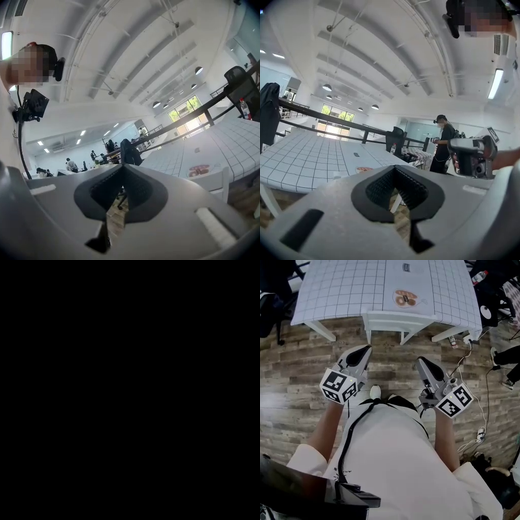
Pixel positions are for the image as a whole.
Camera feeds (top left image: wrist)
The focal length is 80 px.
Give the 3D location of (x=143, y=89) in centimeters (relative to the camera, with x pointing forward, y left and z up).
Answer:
(444.3, -90.2, 251.7)

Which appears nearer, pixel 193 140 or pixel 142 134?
pixel 193 140

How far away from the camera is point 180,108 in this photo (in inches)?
223.98

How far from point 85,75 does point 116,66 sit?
1254mm

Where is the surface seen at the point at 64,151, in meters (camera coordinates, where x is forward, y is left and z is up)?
(4.396, 4.765, -1.638)

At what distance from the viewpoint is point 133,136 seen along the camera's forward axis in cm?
531.7

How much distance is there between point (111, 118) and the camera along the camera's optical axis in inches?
137.22

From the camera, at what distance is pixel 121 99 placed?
179.59 inches

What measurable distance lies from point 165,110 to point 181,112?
130.6cm

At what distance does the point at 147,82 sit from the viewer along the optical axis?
13.717 ft

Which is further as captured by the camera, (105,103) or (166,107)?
(166,107)

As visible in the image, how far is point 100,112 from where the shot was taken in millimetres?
3219

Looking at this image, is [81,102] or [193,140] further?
[81,102]

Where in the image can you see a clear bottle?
(243, 107)

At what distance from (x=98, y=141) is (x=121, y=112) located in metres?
3.157

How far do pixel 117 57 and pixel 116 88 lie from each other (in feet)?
5.664

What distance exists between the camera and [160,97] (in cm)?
619.6

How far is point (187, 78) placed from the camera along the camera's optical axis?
14.539ft
